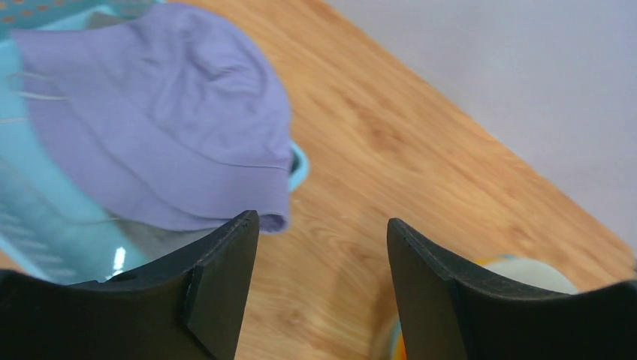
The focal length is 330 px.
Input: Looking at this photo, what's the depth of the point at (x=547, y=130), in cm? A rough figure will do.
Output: 54 cm
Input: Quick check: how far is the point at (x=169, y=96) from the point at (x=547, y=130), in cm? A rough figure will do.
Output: 57 cm
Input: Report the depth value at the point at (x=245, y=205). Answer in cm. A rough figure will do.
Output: 26 cm
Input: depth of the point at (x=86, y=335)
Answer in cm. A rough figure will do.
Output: 5 cm
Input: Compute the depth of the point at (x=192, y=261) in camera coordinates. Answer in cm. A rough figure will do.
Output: 9 cm
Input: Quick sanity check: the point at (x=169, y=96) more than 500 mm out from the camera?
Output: No
